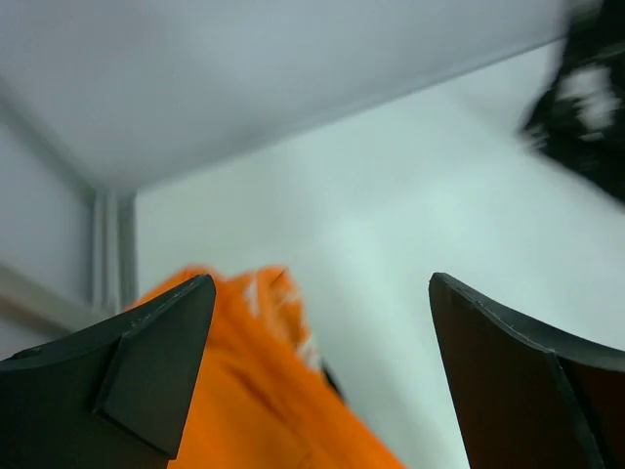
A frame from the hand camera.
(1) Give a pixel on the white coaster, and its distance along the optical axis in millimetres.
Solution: White coaster not found
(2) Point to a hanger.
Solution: Hanger not found
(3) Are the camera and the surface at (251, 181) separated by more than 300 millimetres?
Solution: Yes
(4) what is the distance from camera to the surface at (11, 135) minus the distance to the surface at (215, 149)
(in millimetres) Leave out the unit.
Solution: -165
